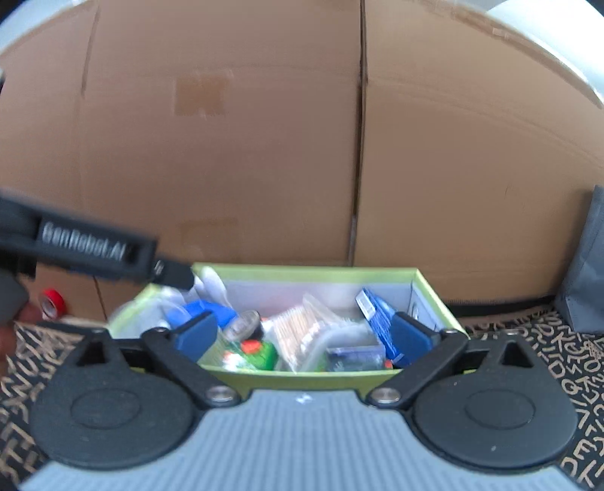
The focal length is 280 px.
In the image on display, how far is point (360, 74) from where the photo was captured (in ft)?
0.835

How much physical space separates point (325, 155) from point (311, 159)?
0.64 inches

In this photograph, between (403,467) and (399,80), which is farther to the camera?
(399,80)

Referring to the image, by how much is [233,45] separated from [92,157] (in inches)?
8.02

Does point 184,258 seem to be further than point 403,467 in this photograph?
Yes

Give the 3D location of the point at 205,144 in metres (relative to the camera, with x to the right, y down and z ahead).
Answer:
(-0.101, -0.102, 0.261)

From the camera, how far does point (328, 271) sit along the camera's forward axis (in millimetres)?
287

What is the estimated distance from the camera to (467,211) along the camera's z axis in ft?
1.015

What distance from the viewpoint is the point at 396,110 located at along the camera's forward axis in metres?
0.266

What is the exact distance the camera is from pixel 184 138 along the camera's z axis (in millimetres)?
256

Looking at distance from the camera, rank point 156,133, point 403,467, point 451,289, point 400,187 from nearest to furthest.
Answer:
point 403,467 < point 156,133 < point 400,187 < point 451,289

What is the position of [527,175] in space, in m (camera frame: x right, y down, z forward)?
(0.328, -0.100, 0.301)

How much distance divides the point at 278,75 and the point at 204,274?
0.221 meters

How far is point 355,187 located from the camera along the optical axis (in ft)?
0.969

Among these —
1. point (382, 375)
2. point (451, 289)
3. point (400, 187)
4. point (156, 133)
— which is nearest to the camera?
point (382, 375)

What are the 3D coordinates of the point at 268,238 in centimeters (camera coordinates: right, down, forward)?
(-3.8, -0.6, 30.0)

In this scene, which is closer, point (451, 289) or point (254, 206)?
point (254, 206)

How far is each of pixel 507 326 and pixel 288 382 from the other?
1.272 ft

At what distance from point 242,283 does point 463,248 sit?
0.926 ft

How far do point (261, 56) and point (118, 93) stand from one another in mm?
167

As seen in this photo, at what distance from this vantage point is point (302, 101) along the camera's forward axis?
0.850 feet

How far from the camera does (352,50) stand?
244mm

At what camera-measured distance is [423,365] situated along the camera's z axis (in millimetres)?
65
